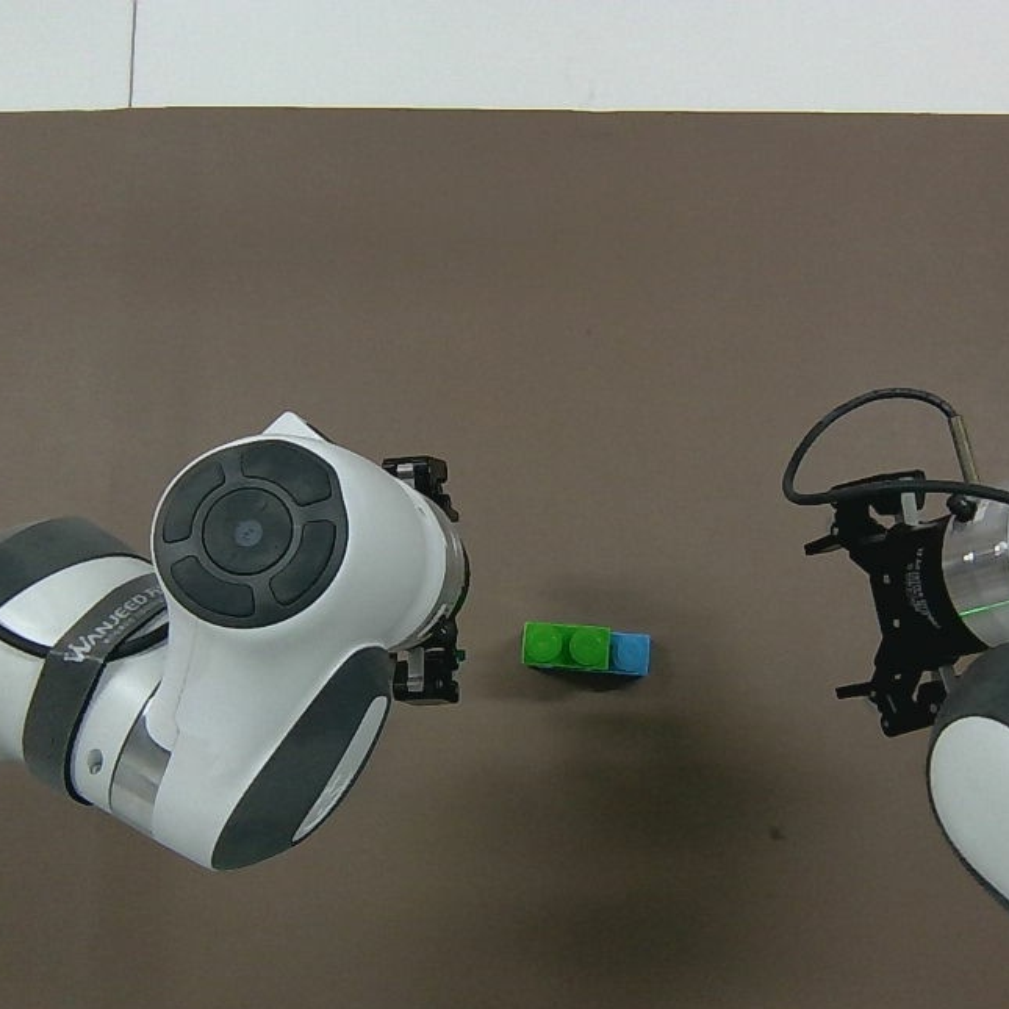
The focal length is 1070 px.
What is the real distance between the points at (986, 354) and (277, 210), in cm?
59.7
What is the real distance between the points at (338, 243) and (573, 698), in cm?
42.3
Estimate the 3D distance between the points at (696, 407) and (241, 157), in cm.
43.3
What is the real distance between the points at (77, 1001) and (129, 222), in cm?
61.9
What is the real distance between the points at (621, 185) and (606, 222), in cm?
3.5
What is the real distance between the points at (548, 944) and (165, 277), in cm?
62.1
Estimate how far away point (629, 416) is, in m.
0.88
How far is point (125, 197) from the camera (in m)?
0.89
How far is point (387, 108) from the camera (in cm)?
89.7
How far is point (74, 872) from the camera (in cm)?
81.7
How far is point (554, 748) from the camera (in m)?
0.84
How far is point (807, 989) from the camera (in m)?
0.82
